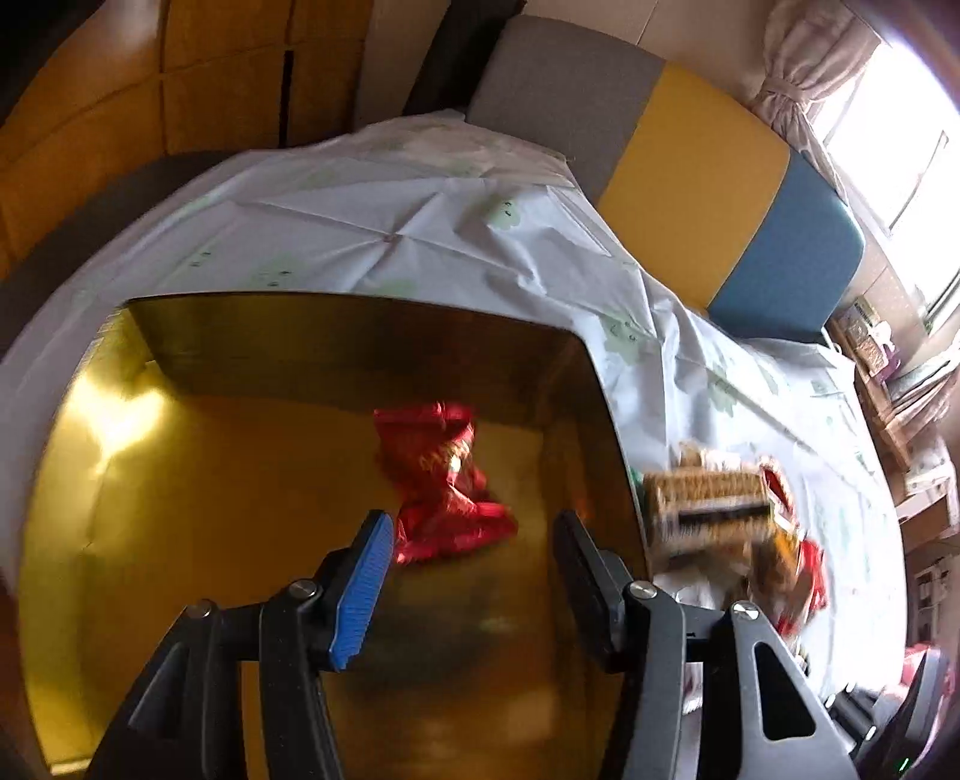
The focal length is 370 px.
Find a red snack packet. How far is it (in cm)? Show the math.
Pixel: (441, 480)
Endpoints: (433, 403), (458, 555)
Apparent size = √((458 - 433)² + (555 - 403)²) = 154 px
True size ≈ 6.8 cm
Depth = focal length · true size / apparent size = 370 · 6.8 / 154 = 16.3 cm
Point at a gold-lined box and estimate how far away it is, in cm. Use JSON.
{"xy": [180, 480], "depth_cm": 14.6}
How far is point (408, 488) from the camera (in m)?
0.15
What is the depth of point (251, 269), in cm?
23.2
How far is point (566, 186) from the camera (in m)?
0.43
